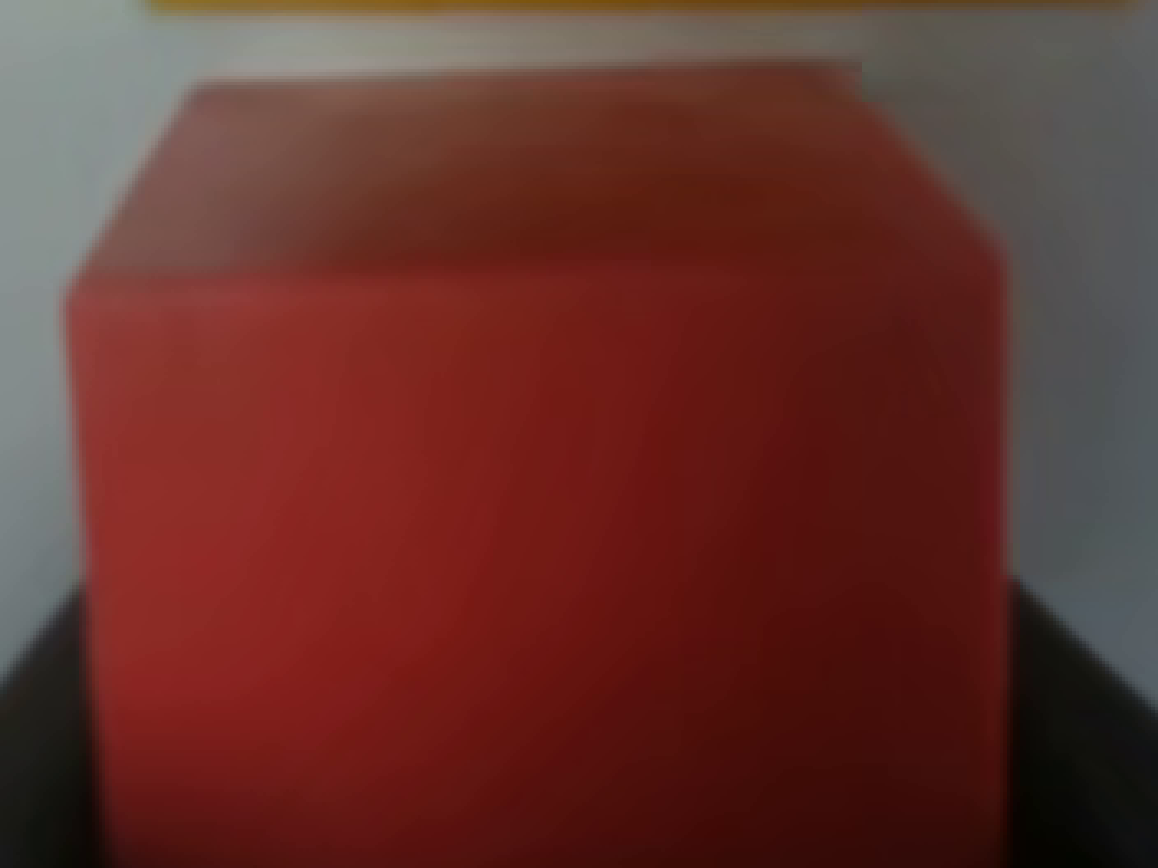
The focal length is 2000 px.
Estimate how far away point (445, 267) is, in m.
0.090
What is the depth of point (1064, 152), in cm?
12.0
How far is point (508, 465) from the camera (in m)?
0.092
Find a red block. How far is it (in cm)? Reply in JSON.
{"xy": [541, 419], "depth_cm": 9.1}
